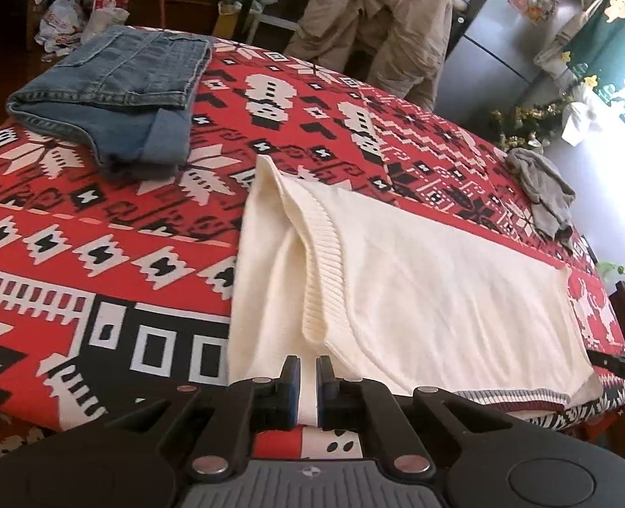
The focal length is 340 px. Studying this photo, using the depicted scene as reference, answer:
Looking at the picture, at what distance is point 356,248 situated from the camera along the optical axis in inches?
10.09

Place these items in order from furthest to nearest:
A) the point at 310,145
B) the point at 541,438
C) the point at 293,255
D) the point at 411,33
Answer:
the point at 411,33 → the point at 310,145 → the point at 293,255 → the point at 541,438

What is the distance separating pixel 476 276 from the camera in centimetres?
30.8

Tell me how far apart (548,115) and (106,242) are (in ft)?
5.846

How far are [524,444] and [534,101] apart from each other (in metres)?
1.943

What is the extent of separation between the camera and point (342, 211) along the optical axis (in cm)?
27.4

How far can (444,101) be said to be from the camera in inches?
61.55

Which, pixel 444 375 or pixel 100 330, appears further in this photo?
pixel 444 375

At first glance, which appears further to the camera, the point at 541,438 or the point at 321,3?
the point at 321,3

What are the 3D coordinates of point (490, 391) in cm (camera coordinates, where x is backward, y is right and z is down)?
(-23.3, 14.5, 10.8)

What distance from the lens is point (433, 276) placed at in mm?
279

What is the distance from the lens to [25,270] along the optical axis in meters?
0.163

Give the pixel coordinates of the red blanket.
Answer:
(60, 240)

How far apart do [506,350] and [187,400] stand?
0.949 feet

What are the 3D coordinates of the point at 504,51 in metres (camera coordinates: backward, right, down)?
(-1.303, 0.957, -1.049)

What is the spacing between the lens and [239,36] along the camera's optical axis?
4.450 ft

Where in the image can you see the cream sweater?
[427, 286]

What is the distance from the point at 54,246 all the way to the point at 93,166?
0.083 m

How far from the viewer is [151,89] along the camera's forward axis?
0.881 ft
